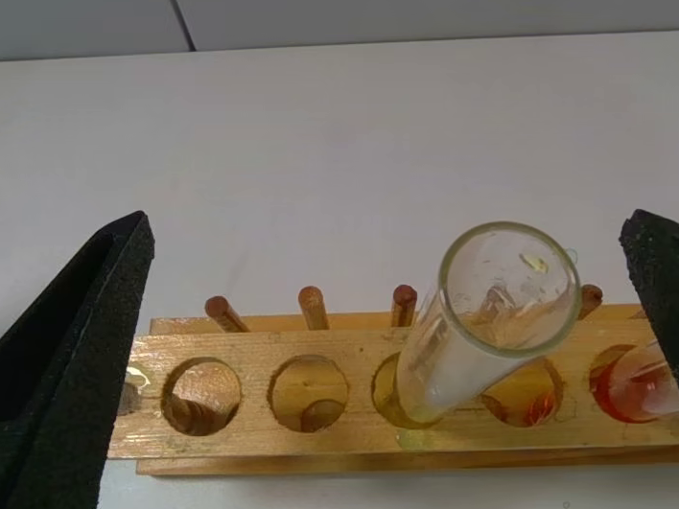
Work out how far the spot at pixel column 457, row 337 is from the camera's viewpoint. Roughly 0.080 m
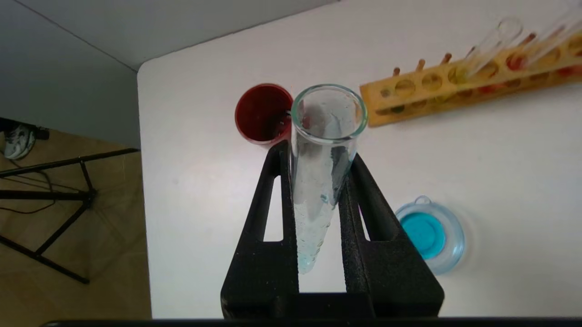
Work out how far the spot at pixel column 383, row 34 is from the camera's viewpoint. Roughly 0.455 m
